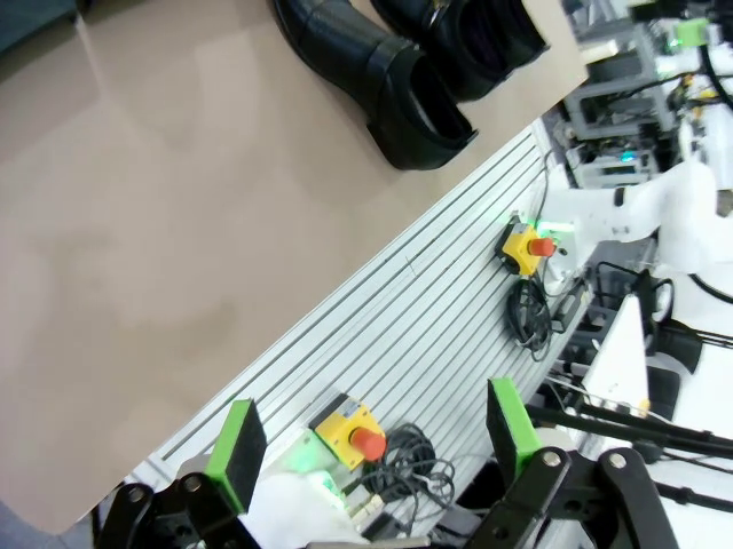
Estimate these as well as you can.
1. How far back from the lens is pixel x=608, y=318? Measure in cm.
242 cm
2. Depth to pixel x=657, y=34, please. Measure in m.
1.75 m
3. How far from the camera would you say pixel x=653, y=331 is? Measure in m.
2.29 m
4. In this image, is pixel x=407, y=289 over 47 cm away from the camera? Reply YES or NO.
YES
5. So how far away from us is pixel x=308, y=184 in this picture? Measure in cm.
40 cm
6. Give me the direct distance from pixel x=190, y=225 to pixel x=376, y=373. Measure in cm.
40 cm
